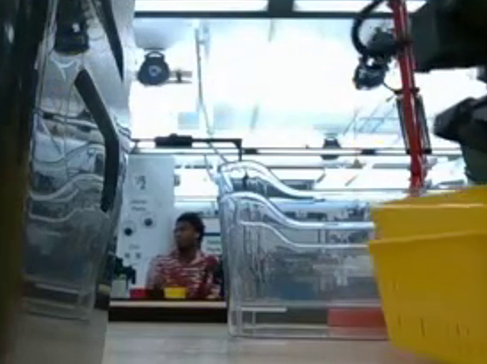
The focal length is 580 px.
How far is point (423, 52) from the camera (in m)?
0.315
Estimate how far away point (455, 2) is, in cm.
28.5
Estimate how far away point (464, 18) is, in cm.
29.2
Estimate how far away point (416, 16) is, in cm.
32.0
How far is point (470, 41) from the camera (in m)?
0.295
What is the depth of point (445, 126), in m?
0.380
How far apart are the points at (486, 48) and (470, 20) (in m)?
0.028
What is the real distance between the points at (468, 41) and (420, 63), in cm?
3.1
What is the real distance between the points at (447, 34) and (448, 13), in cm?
1.0
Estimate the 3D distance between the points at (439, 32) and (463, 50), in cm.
2.1
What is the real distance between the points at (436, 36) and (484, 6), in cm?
2.9
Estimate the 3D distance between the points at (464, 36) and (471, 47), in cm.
1.4
